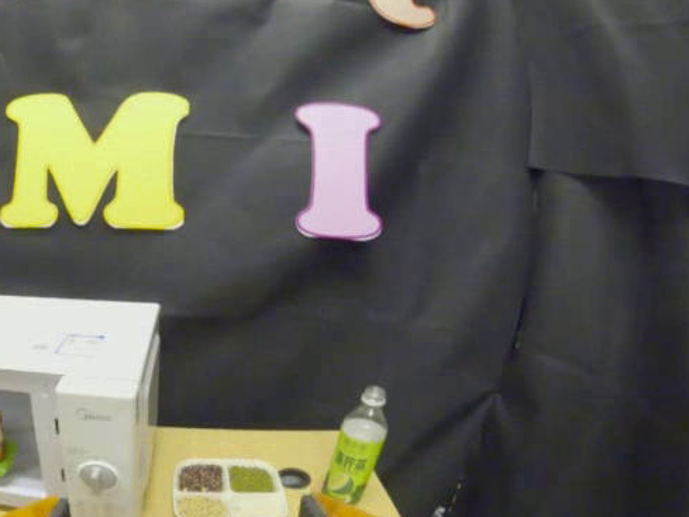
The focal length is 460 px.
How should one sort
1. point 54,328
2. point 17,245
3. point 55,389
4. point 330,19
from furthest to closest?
point 330,19 > point 17,245 > point 54,328 > point 55,389

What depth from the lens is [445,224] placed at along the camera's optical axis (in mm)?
952

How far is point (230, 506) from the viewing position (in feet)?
1.732

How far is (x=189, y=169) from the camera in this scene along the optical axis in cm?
82.2

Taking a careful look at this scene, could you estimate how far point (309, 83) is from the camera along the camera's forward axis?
87.1 centimetres

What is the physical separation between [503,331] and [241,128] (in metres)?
0.741

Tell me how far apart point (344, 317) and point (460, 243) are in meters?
0.312

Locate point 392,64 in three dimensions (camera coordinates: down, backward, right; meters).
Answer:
(-0.469, -0.901, 0.142)

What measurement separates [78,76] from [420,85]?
69.1 cm

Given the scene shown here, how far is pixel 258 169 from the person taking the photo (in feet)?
2.799

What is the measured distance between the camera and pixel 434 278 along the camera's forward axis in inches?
37.51

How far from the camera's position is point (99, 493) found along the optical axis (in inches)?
14.79

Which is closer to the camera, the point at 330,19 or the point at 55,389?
the point at 55,389

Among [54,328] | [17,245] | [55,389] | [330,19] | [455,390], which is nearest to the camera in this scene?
[55,389]

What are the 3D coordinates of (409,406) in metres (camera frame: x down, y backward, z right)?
(0.360, -0.971, 0.163)

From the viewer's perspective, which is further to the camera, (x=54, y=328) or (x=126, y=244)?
(x=126, y=244)

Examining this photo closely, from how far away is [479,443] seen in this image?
1.037m

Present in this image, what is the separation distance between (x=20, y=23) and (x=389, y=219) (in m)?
0.877

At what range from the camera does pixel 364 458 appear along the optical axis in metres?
0.561

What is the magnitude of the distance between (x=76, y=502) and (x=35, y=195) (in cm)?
64.0

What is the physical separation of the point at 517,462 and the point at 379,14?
1139 mm

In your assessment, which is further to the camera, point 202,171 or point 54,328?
point 202,171

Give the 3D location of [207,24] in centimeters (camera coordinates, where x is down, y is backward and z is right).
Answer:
(-56.0, -80.1, -22.0)
